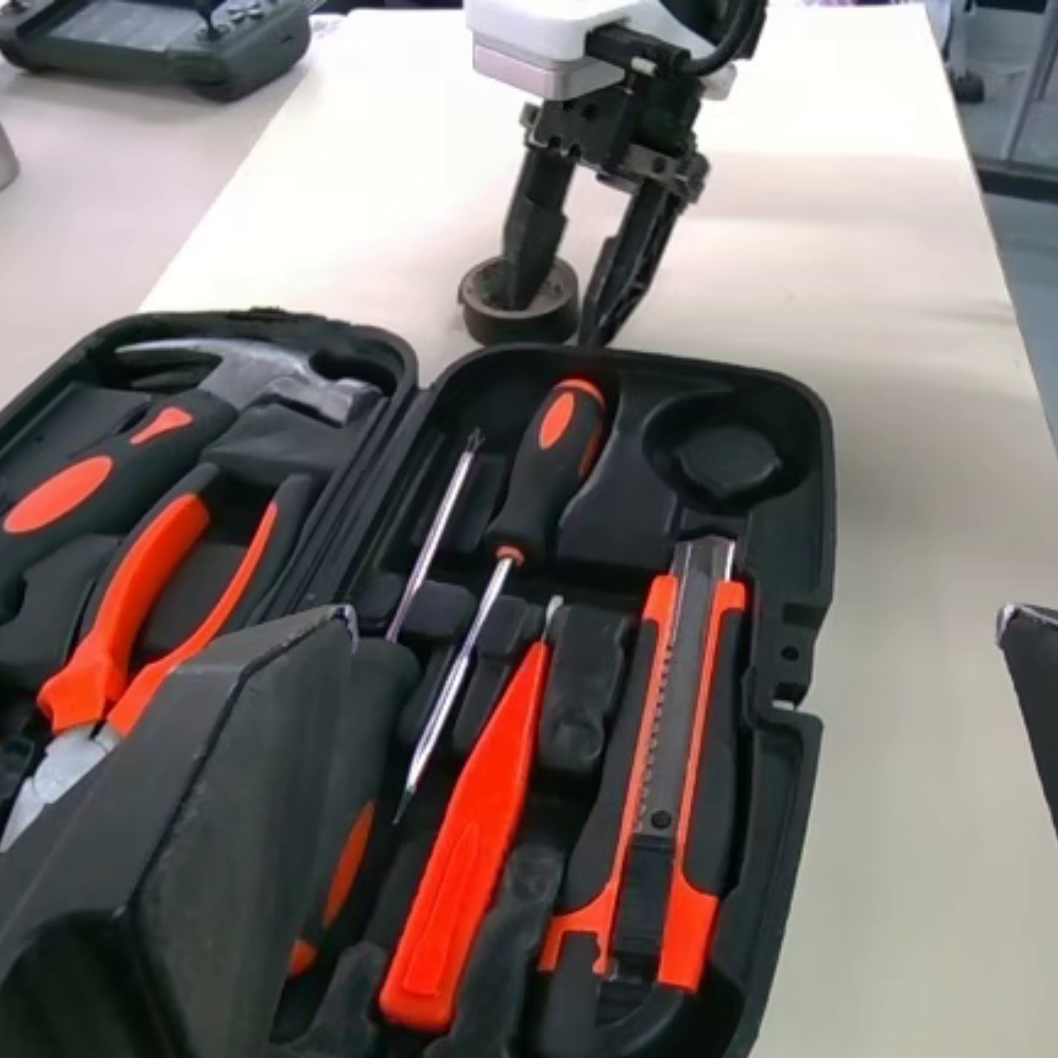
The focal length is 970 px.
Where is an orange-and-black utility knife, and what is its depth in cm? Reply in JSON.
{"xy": [633, 924], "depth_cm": 22.1}
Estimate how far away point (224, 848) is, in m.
0.069
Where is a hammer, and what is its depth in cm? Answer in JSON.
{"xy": [104, 491], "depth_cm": 30.6}
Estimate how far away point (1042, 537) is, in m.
0.312
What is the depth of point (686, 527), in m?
0.297
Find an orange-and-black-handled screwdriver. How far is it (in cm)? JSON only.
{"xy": [562, 442], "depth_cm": 31.9}
